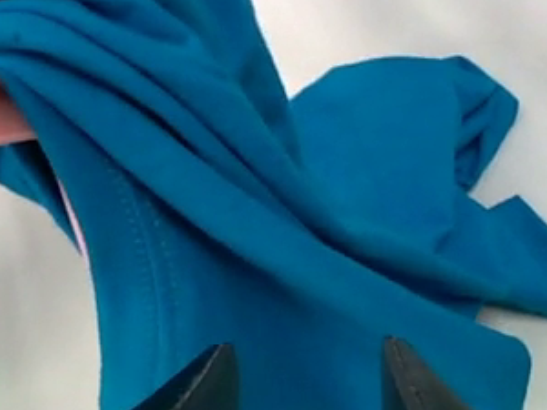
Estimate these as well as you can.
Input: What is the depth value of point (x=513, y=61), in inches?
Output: 17.4
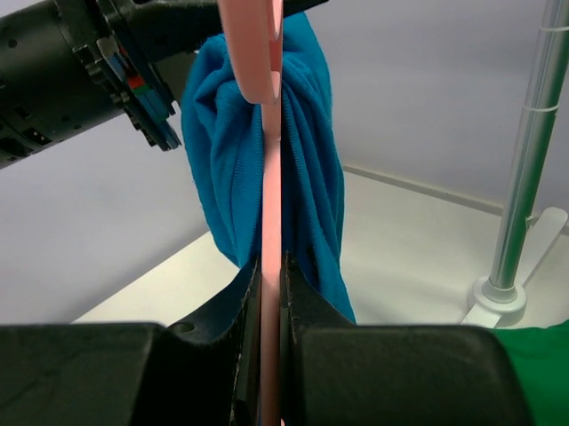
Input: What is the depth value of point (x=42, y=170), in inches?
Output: 20.7
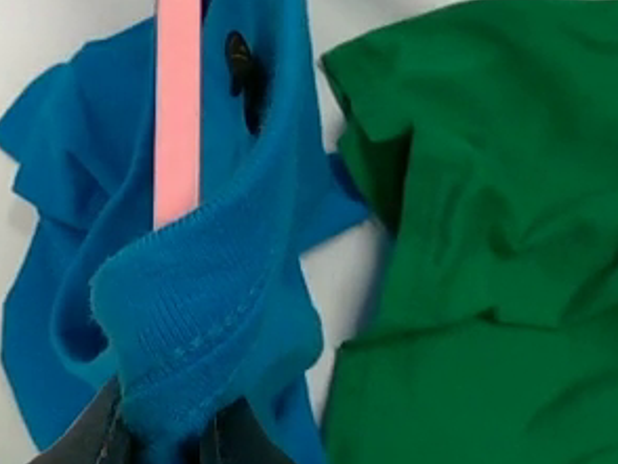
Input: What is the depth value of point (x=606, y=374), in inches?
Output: 16.2
